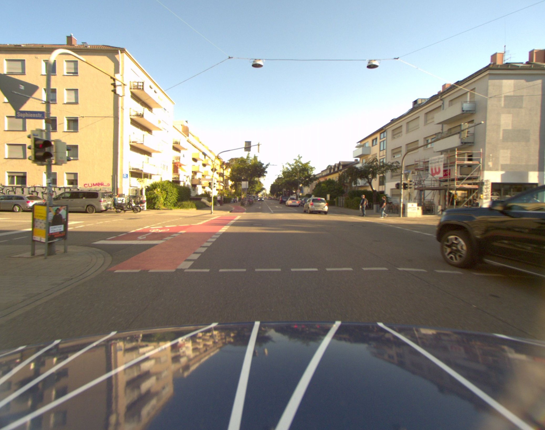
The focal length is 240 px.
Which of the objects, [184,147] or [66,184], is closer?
[66,184]

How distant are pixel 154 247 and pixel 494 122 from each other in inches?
1075

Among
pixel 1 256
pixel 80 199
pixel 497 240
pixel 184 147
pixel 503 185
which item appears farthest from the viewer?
pixel 184 147

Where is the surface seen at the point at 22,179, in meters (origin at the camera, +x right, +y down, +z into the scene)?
(-24.98, -3.49, 22.03)

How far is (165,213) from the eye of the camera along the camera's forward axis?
2049 cm

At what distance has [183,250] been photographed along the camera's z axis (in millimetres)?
6956

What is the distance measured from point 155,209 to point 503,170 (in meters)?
31.0

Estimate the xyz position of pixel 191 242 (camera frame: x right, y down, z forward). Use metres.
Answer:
(-2.86, 0.94, 8.15)

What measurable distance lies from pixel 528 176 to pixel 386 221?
48.1 ft

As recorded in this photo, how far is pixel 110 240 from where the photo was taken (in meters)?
8.42

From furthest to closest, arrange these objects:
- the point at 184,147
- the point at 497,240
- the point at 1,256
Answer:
the point at 184,147 → the point at 1,256 → the point at 497,240

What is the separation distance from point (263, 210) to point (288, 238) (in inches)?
725

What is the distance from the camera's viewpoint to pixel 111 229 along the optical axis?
10622mm

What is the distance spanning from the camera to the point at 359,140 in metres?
45.4

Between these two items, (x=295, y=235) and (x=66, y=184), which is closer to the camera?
(x=295, y=235)

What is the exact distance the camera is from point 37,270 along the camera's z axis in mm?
5008

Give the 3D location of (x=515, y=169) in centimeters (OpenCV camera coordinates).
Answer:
(2017, -386, 2120)

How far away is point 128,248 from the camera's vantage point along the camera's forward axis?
719 centimetres

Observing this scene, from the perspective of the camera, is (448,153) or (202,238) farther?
(448,153)

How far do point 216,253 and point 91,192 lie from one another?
59.4 ft

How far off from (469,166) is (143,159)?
32566 mm

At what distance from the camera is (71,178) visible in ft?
73.0

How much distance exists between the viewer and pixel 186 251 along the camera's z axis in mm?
6880
